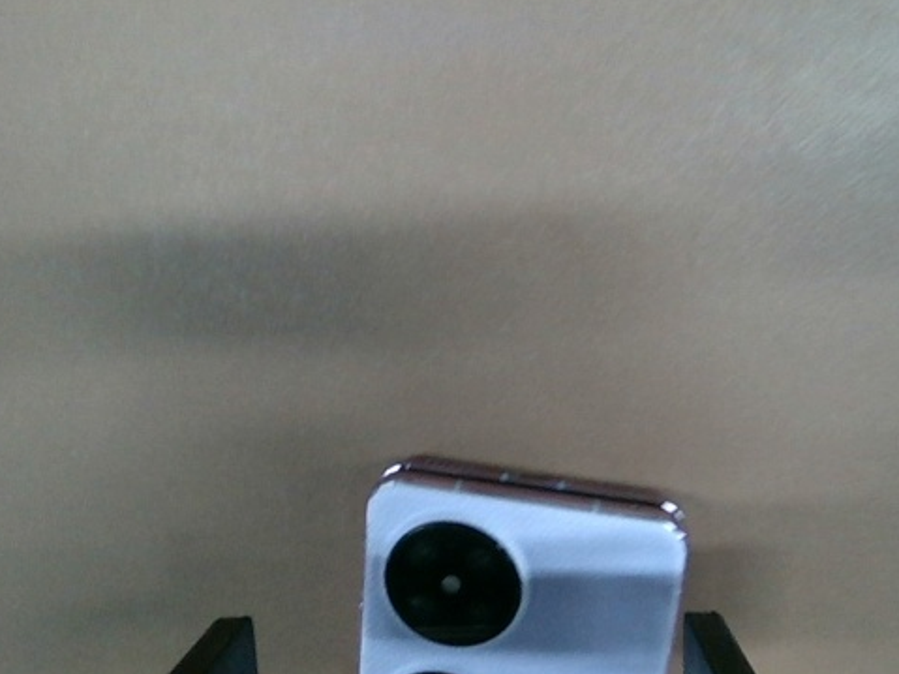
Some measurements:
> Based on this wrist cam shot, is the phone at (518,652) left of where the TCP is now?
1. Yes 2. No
2. No
